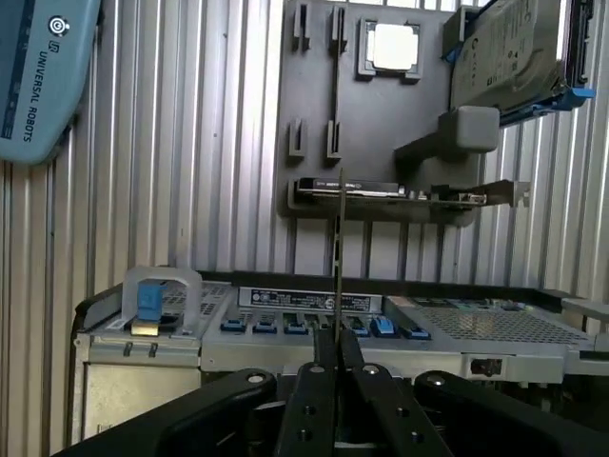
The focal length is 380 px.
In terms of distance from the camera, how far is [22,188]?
362 mm

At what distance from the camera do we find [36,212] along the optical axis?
364 millimetres

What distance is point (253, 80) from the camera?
1.227 ft

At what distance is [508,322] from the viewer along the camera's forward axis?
30.1cm

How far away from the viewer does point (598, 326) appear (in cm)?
41.4

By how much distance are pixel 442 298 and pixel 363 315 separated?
0.087 metres

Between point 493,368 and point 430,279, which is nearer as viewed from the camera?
point 493,368

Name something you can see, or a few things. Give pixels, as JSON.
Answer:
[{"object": "ram", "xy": [341, 256]}]

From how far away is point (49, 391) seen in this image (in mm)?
373

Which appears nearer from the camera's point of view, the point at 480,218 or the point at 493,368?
the point at 493,368

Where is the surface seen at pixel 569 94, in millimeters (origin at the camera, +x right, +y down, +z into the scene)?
(168, -87, 234)

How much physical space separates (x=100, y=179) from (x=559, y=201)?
484 mm

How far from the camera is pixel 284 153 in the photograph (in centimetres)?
37.6

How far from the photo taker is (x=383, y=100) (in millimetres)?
378

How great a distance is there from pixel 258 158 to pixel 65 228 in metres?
0.203

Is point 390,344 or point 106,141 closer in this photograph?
point 390,344

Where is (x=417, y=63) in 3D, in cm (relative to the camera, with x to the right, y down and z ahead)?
(11.3, -16.8, 36.9)

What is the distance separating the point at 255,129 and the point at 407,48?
170 mm
